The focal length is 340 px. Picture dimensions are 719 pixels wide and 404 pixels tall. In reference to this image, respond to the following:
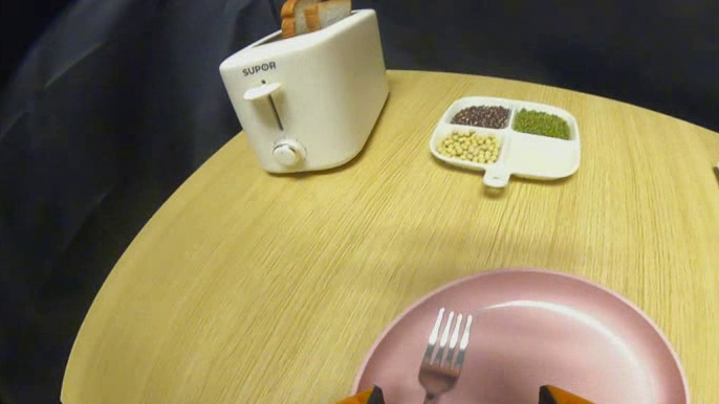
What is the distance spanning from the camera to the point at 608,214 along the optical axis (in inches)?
9.91

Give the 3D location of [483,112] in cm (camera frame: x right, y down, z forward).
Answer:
(14.7, -13.4, 40.0)

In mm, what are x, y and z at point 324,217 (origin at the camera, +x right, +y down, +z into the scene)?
(-34, 16, 333)

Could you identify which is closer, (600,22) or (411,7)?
(600,22)

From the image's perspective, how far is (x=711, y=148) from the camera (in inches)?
11.54

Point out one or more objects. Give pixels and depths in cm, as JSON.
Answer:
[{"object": "cream toaster", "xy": [307, 91], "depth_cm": 30.9}]

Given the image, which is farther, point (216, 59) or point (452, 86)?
point (216, 59)

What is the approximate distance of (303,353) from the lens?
8.89 inches

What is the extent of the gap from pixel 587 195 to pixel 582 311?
0.152 m

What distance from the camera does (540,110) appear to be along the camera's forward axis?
387mm

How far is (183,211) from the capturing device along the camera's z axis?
41.0cm

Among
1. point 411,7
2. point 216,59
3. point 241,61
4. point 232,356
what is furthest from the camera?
point 216,59

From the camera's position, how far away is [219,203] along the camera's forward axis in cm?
39.9

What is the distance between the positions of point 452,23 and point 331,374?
0.702 m

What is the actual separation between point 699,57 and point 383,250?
62.2cm

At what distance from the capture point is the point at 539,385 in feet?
0.514

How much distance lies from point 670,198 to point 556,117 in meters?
0.182

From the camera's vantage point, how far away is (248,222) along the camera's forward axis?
35.6 cm
